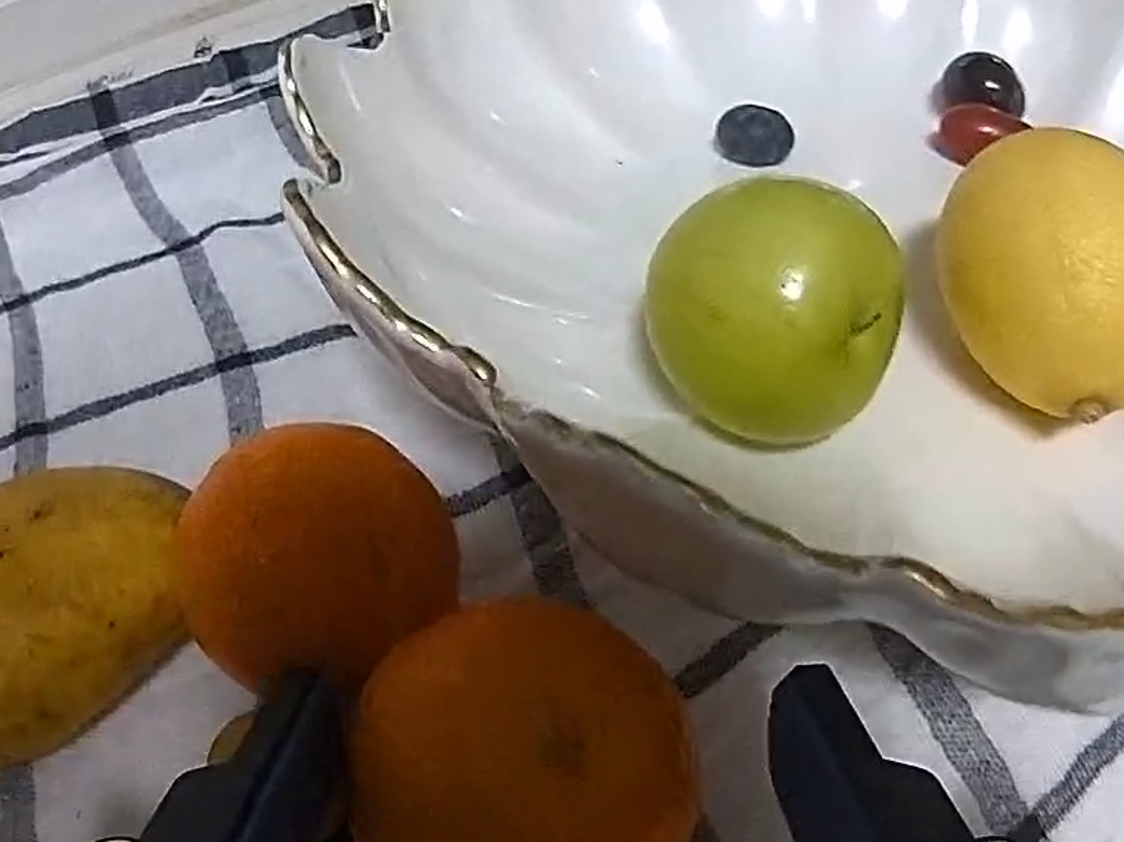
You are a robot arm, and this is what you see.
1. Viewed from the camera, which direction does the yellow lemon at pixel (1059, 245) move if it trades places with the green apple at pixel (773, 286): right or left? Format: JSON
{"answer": "left"}
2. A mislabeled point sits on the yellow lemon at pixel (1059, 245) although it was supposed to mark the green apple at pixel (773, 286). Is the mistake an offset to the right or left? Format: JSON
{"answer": "right"}
